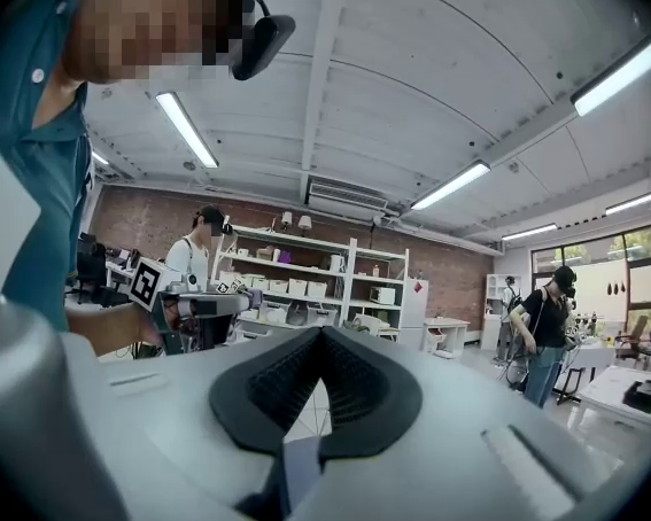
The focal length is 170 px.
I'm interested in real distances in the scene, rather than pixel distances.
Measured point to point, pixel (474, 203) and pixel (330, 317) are 10.7 feet apart.
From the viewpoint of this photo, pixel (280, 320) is 8.1 feet away.
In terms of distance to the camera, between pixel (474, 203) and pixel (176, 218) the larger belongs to pixel (176, 218).
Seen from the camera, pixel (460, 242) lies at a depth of 12.1 feet.
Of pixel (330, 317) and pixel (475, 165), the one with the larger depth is pixel (330, 317).
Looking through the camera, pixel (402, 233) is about 12.3 feet away.
